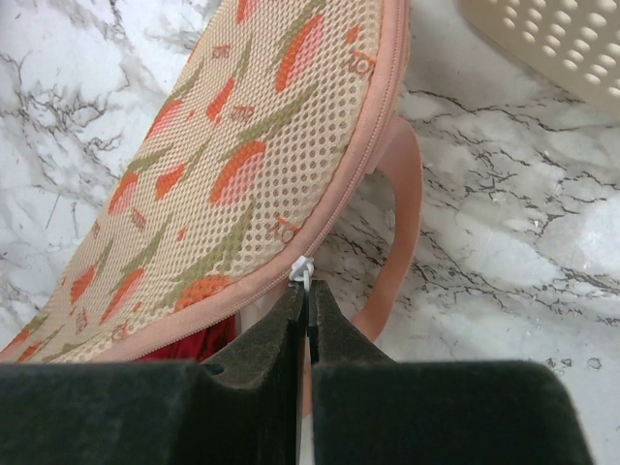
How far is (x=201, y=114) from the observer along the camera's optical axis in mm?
195

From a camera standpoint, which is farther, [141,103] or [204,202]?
[141,103]

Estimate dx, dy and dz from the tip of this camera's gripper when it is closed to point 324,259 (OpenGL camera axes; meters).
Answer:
(0.009, 0.004, -0.094)

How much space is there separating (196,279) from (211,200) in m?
0.032

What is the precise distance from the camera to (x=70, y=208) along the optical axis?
0.315 m

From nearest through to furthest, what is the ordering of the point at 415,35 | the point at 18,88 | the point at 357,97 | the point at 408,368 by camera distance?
the point at 408,368
the point at 357,97
the point at 415,35
the point at 18,88

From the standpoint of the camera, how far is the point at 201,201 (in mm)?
162

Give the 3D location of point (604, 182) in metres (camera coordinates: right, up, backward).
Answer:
(0.141, 0.024, -0.193)

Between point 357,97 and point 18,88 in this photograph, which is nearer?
point 357,97

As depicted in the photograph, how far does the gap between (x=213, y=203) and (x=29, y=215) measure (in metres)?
0.251

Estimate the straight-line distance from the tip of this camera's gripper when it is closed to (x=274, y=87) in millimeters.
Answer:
74

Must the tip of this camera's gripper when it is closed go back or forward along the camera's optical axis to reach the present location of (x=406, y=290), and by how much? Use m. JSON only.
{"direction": "forward", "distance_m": 0.077}

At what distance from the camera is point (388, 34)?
0.121m

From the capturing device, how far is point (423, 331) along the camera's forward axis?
0.732 feet

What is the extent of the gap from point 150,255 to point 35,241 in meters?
0.213

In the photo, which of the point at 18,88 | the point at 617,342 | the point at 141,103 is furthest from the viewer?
the point at 18,88

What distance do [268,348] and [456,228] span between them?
0.159 metres

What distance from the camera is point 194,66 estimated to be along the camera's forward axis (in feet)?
0.735

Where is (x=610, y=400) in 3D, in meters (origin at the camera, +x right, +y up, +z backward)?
(0.143, -0.080, -0.191)

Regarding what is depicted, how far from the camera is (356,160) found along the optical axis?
0.124m

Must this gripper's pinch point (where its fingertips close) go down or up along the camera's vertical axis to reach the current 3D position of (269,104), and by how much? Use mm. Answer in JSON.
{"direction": "up", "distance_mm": 66}

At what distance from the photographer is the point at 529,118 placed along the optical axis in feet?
0.674

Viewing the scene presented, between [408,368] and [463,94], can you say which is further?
[463,94]

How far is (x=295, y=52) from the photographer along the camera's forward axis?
150 millimetres

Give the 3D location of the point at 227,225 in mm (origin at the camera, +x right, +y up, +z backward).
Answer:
(-28, 3, -146)

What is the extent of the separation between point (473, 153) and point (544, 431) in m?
0.205

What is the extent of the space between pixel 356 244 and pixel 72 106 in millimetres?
238
